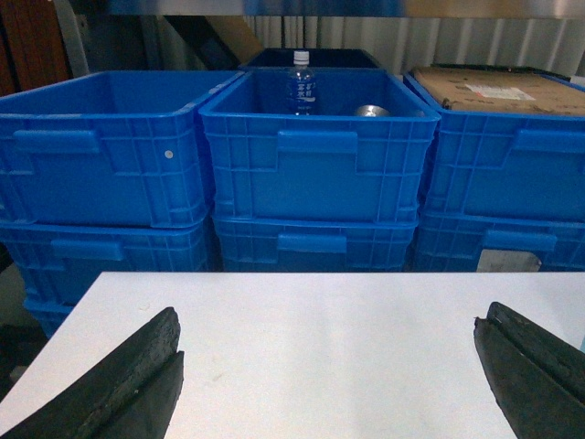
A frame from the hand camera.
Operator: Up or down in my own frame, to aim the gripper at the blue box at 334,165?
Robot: down
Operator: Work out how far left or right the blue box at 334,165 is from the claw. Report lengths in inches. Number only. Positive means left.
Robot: -1.5
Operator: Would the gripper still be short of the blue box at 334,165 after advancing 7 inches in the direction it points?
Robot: yes
